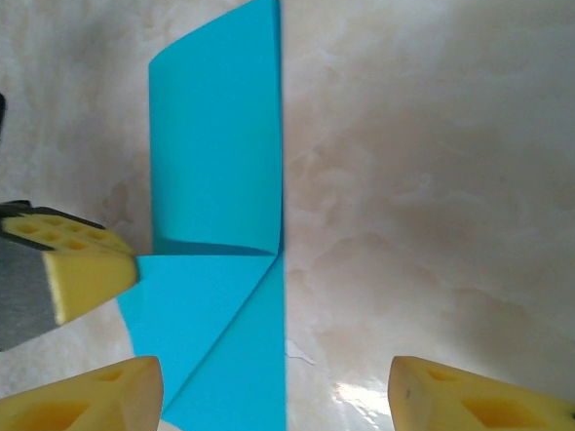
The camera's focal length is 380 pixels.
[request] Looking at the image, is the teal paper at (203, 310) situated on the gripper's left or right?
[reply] left
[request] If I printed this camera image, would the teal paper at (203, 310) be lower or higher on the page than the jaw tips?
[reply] higher
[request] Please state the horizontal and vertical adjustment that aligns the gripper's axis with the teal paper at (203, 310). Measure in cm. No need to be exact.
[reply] 3 to the left, 4 down
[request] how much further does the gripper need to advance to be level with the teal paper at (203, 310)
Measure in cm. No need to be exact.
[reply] 7
